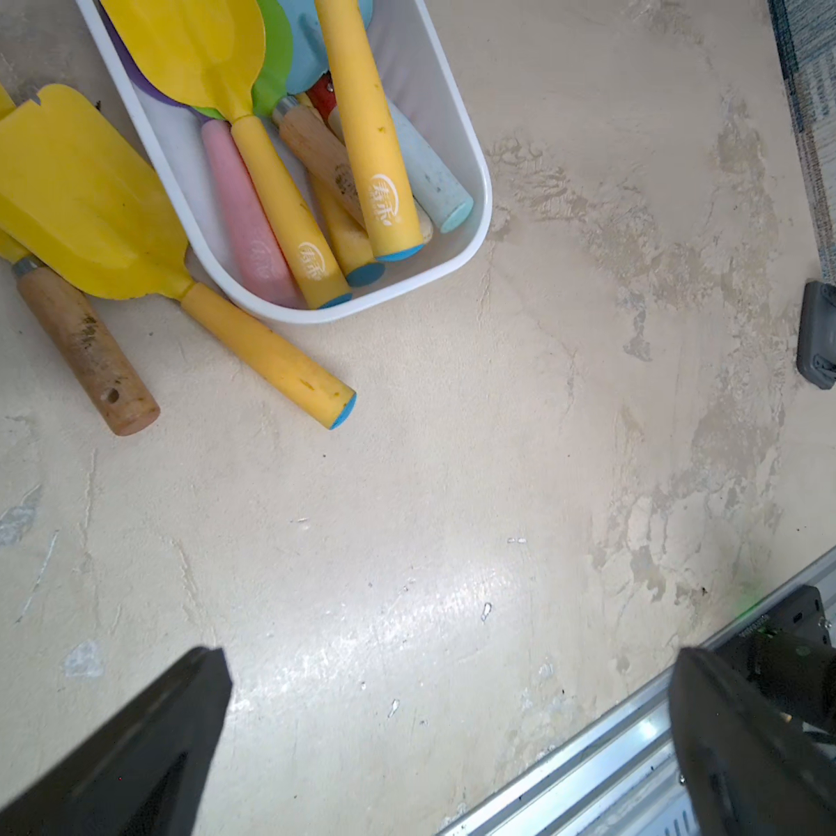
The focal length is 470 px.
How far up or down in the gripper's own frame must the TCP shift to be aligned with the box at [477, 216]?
5.8 centimetres up
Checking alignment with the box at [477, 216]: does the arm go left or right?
right
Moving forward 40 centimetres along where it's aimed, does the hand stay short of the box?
nope
